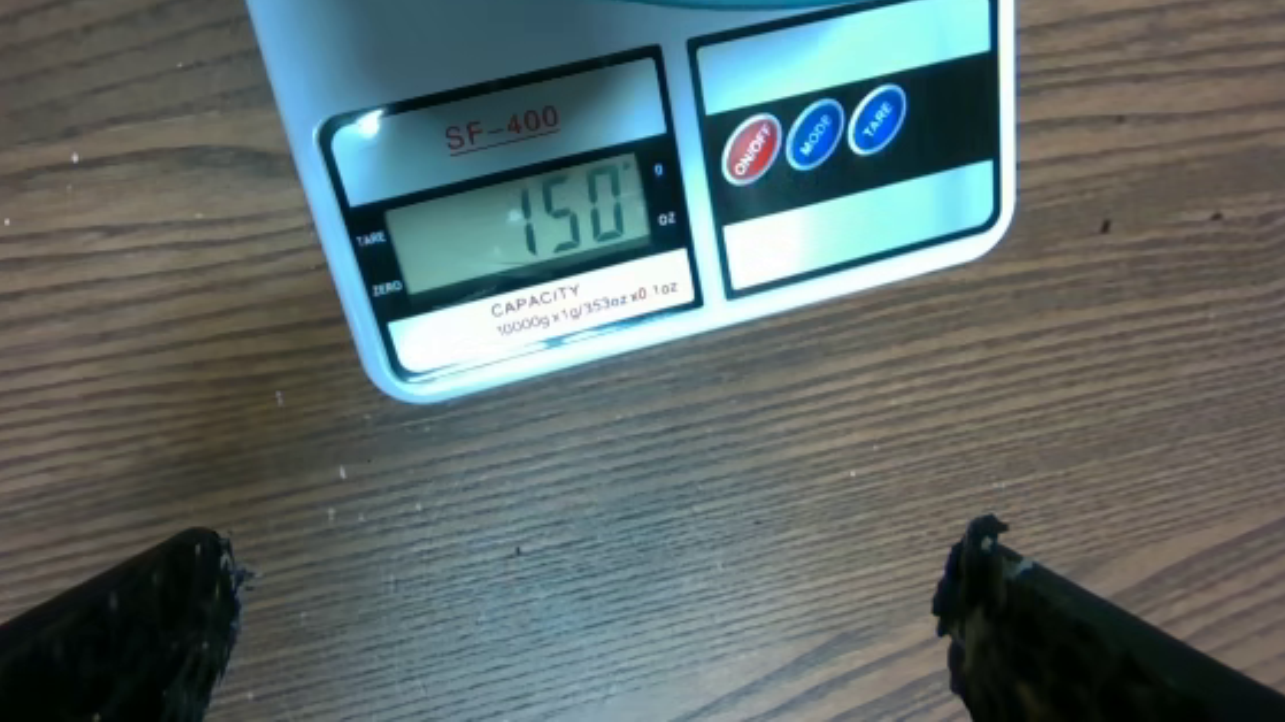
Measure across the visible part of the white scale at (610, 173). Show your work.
True span ≈ 15.5 cm
Edges: (293, 148), (1014, 148)
Span in the image = 1014 - 293 = 721 px
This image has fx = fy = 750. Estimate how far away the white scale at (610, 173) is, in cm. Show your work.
Depth = focal length · true span / span in the image = 750 · 15.5 / 721 = 16.1 cm
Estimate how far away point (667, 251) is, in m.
0.16
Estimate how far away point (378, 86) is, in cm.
14.2
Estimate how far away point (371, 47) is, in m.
0.14
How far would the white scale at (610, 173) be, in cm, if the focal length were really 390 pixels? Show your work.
Depth = focal length · true span / span in the image = 390 · 15.5 / 721 = 8.4 cm
